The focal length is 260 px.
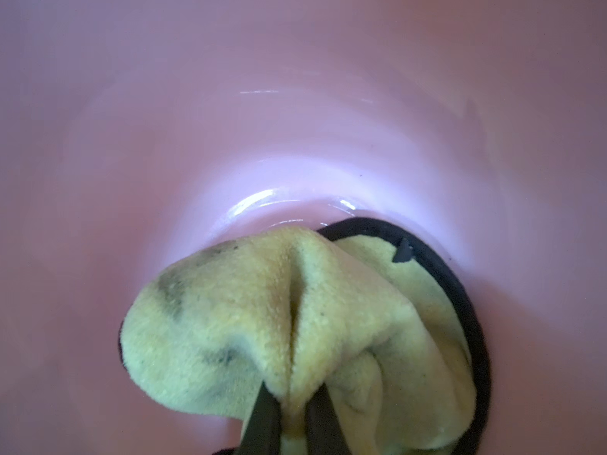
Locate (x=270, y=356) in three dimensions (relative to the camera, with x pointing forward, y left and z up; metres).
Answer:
(0.086, 0.011, -0.040)

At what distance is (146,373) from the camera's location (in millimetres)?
91

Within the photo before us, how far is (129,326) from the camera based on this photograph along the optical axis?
93 mm

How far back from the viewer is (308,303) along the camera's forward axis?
0.342ft

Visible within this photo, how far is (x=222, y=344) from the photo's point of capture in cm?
9.0

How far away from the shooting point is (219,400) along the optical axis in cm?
10.4

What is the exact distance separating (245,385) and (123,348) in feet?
0.16

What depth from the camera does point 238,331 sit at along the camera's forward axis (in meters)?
0.09

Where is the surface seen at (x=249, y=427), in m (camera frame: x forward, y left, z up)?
(0.069, 0.015, -0.050)

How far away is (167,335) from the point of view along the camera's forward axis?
90 mm

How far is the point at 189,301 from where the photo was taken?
94 mm

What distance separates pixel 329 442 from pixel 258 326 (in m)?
0.04

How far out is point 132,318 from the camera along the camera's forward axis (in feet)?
0.31

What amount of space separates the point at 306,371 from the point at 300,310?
0.85 inches

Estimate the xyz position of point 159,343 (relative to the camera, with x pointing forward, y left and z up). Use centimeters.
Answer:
(9.0, 5.2, -3.9)
